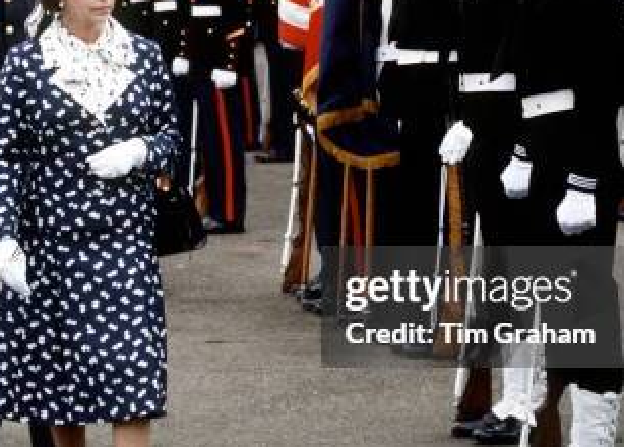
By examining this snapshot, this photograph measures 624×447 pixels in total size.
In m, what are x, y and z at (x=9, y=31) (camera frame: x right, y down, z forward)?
(-1.13, -0.72, 18.25)

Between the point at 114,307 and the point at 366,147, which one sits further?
the point at 366,147

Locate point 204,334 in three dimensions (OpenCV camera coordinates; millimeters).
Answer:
(-540, 555, 24472)

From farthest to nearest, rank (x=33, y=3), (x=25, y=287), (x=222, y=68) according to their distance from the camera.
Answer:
(x=222, y=68) > (x=33, y=3) > (x=25, y=287)

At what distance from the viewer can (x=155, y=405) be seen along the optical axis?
15.5m

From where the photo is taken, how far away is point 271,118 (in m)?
40.5

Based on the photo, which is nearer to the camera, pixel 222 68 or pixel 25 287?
pixel 25 287

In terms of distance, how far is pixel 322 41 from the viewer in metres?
24.0

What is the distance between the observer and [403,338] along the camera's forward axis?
925 inches

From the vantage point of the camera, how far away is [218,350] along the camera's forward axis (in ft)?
77.2

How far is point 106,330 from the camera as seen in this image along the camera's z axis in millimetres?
15582

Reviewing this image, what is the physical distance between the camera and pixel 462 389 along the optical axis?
64.7 feet

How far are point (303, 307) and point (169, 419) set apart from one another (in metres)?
6.06

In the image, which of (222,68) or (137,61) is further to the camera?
(222,68)

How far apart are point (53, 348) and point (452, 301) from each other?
723 cm

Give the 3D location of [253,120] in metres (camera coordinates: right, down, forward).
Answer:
(-0.48, -0.84, 39.80)

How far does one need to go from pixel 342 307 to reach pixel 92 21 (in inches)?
360

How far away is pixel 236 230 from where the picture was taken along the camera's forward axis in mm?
32406

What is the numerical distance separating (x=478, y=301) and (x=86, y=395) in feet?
16.4

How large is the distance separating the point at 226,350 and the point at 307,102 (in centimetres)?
190

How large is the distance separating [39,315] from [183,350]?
777 cm

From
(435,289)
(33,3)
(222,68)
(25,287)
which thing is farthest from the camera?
(222,68)

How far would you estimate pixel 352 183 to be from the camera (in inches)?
977
